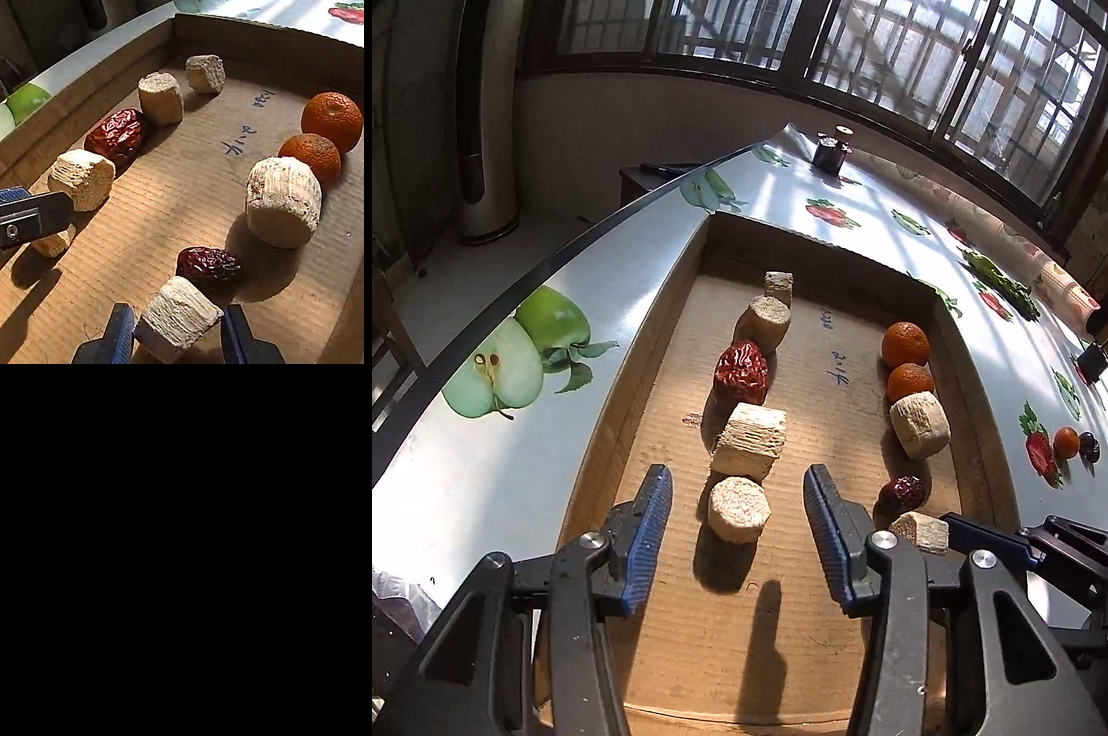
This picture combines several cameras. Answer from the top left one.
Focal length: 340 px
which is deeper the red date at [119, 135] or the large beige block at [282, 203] red date
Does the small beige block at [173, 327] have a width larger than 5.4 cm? no
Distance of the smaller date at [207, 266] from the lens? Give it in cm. 13.2
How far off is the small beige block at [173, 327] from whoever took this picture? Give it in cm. 11.1
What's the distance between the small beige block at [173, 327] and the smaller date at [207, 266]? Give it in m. 0.031
